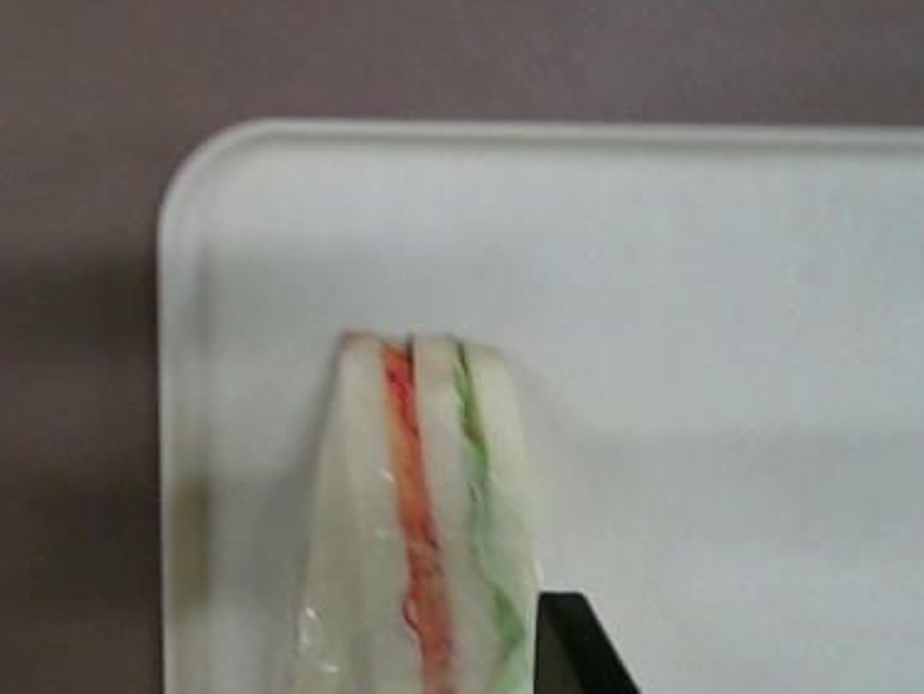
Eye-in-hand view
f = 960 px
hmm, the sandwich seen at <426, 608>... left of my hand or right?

It's right for the sandwich seen at <426, 608>.

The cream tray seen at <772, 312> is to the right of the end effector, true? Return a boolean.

True

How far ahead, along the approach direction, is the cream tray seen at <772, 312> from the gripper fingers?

Something like 0.121 metres.

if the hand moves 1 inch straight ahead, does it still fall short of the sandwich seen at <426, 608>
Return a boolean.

True

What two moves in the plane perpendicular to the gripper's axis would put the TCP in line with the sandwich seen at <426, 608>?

Move 0.036 metres right and 0.036 metres down.

